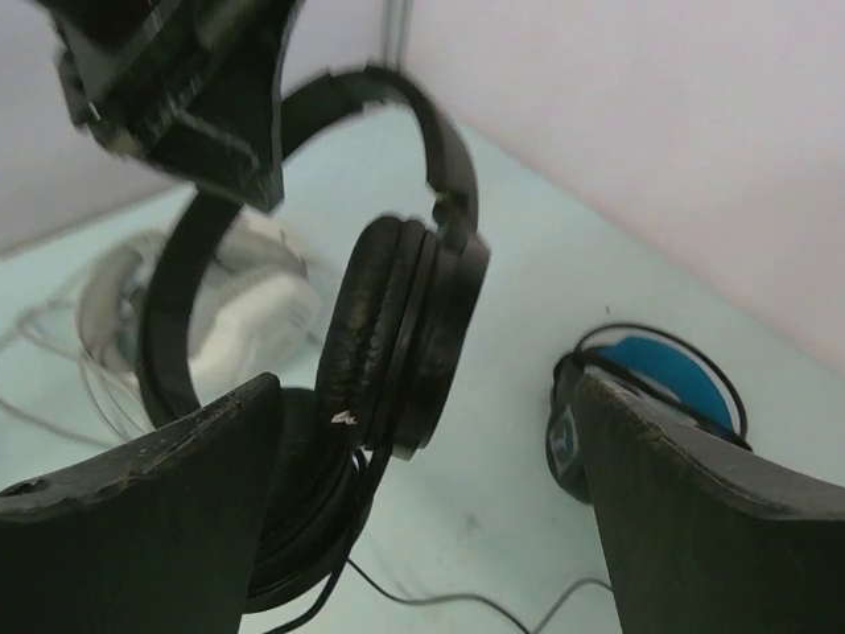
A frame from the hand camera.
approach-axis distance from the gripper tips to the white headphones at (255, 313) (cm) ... 20.7
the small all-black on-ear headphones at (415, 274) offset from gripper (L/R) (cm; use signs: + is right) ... -0.3
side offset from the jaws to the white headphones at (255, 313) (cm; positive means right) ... -13.7
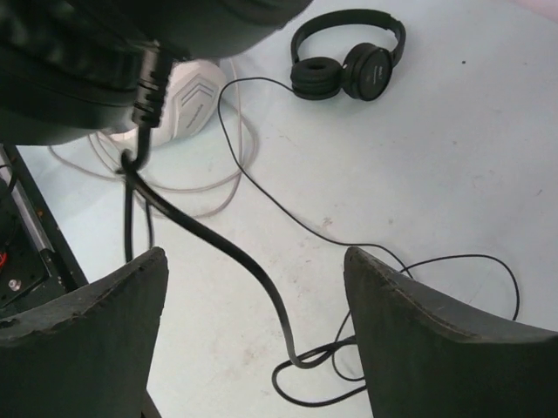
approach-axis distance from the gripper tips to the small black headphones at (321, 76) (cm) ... 35.4
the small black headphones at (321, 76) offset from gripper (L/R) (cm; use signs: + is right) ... 8.4
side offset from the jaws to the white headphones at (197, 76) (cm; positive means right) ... -7.0
